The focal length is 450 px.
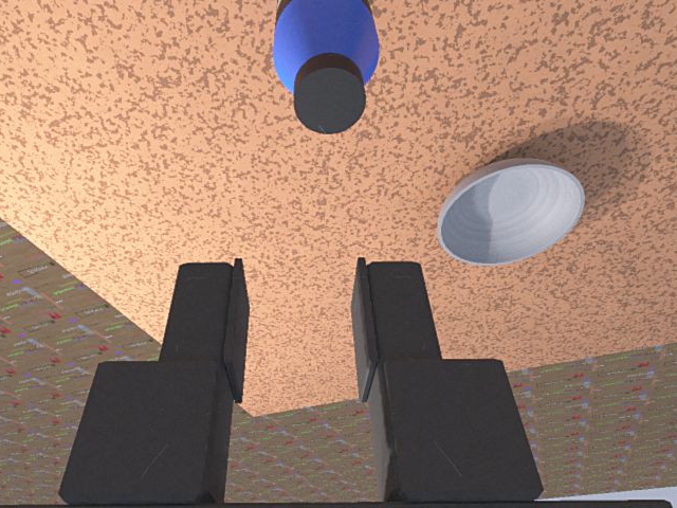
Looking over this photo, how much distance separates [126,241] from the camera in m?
0.436

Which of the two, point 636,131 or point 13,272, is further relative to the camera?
point 13,272

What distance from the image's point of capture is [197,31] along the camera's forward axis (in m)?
0.293

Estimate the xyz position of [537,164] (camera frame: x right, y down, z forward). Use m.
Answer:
(0.147, -0.067, 0.351)

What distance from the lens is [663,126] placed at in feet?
1.236

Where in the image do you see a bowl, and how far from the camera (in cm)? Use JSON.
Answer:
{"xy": [509, 212], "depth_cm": 43.1}

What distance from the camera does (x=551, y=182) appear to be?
0.397 meters

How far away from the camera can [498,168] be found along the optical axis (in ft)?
1.165

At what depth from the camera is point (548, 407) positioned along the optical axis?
2.597 m

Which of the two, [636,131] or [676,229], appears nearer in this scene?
[636,131]

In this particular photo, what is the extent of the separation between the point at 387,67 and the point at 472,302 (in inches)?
12.37

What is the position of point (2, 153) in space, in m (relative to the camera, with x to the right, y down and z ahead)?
(-0.277, -0.082, 0.351)

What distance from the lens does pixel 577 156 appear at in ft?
1.289

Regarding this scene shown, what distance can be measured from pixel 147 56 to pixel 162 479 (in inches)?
11.99

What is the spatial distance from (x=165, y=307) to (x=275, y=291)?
0.135m

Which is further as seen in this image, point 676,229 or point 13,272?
point 13,272

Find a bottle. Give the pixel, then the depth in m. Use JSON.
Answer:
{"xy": [326, 59], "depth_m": 0.180}

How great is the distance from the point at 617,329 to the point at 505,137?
370 millimetres

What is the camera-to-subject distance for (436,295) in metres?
0.531
